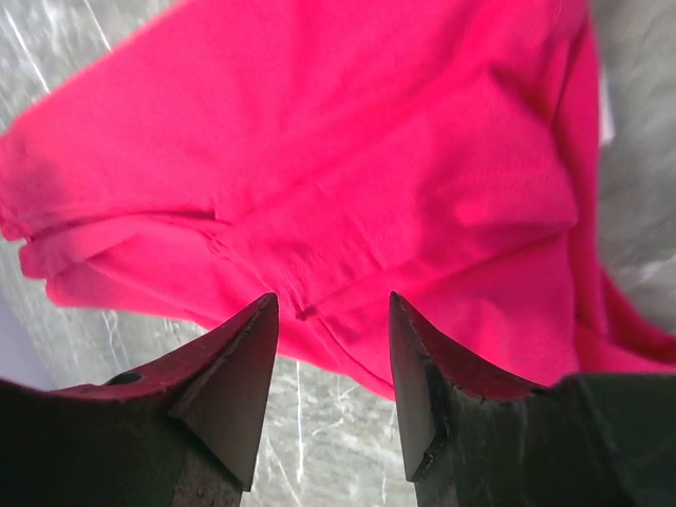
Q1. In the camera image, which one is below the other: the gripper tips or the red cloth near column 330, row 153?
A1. the gripper tips

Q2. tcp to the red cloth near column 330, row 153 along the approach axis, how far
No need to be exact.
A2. about 0.07 meters

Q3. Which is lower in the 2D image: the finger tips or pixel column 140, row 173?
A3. the finger tips

